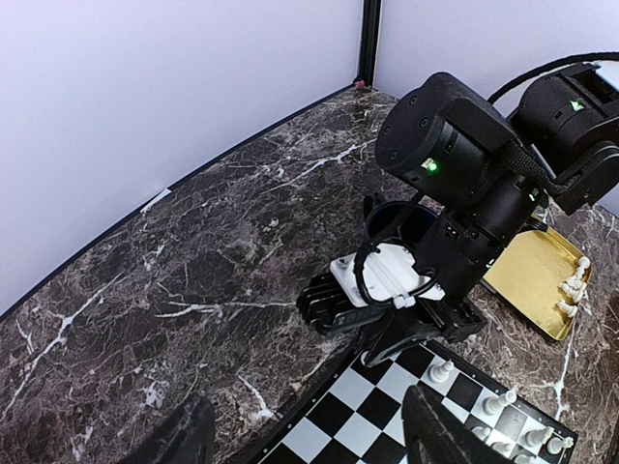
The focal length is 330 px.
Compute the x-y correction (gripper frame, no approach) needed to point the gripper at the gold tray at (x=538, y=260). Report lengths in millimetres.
right 331 / down 105
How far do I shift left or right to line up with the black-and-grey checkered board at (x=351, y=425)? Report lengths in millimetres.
right 42
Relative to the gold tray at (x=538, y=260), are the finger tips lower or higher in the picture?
lower
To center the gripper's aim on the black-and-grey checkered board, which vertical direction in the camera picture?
down
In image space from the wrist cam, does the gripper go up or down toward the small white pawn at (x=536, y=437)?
down
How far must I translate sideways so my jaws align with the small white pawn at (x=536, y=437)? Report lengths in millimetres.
right 224
